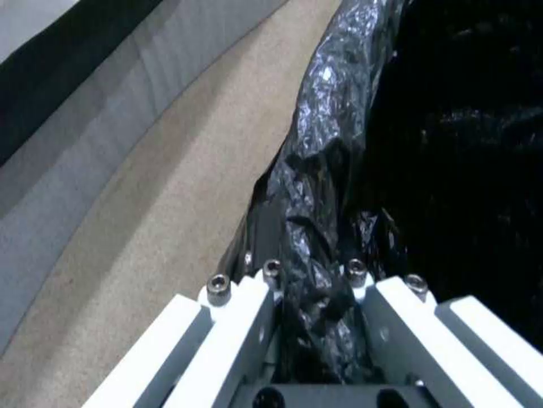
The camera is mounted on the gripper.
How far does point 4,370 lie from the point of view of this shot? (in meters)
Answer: Its depth is about 0.393 m.
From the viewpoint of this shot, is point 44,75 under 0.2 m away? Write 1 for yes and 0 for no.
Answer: 0
